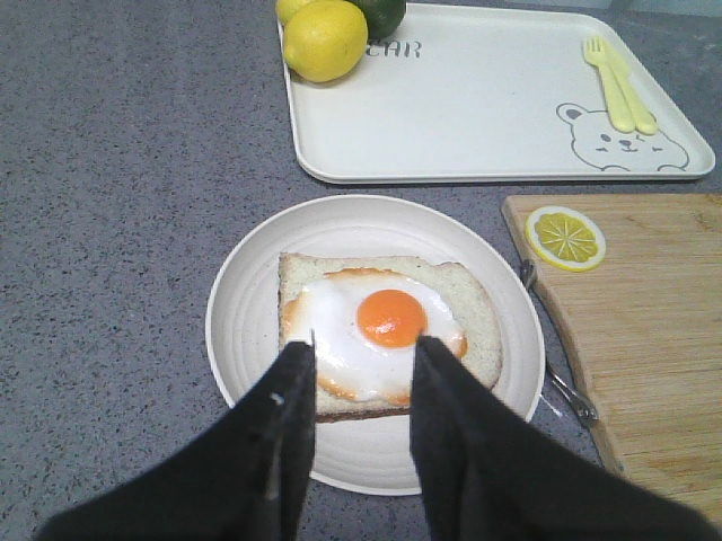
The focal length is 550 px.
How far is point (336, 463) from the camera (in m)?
0.290
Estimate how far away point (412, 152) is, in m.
0.463
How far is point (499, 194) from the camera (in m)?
0.446
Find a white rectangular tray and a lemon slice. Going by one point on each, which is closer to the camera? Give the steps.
White rectangular tray: pixel (477, 95), depth ~ 53.0 cm
Lemon slice: pixel (562, 236), depth ~ 40.0 cm
Comparison: 40.0 < 53.0
Answer: lemon slice
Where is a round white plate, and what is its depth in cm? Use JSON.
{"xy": [362, 455], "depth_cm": 29.7}
